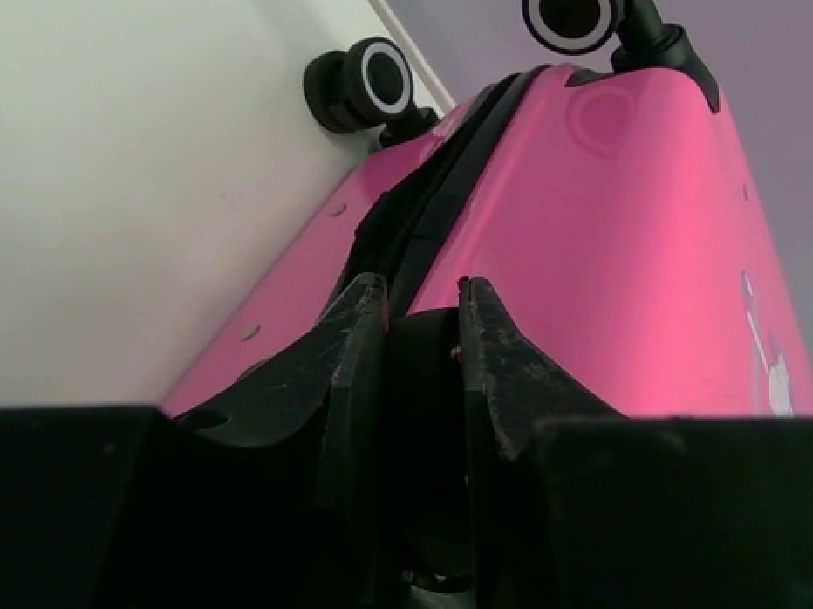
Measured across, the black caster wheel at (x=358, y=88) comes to 1.9 in.
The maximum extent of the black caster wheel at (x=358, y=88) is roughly 2.8 in.
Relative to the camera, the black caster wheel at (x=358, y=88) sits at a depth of 15.9 in.
